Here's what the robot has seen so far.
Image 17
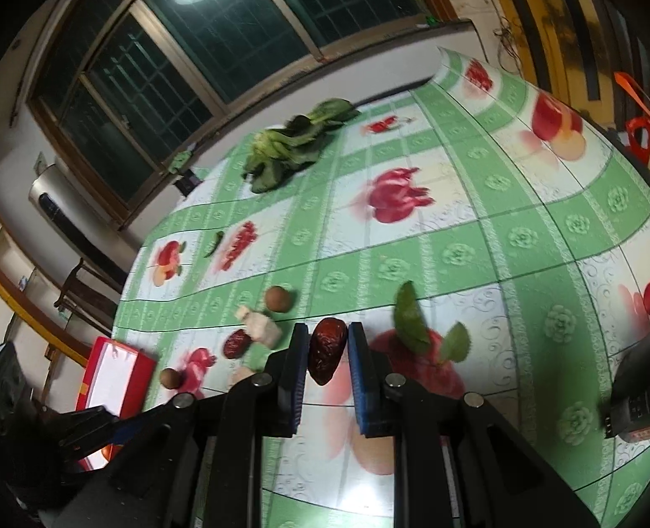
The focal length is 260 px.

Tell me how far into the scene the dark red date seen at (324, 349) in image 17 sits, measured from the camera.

Close to 0.114 meters.

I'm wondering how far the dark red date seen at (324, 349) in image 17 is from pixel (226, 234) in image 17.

Close to 0.317 meters.

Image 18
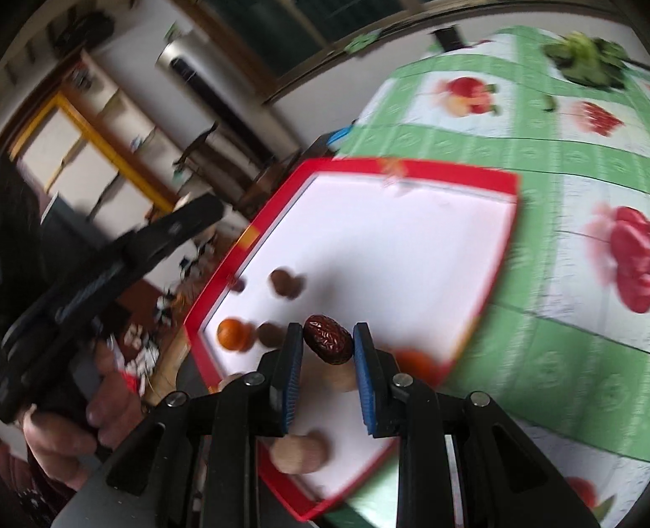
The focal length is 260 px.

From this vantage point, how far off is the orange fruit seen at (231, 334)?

It's 0.210 meters away.

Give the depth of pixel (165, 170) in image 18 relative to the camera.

Depth: 1.570 meters.

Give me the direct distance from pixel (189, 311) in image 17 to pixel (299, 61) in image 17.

Close to 1.259 meters.

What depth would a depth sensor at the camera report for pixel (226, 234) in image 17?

Depth: 0.379 meters.

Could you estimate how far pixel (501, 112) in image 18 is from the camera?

0.212 meters or so.

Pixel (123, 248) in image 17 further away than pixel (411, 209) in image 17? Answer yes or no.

yes

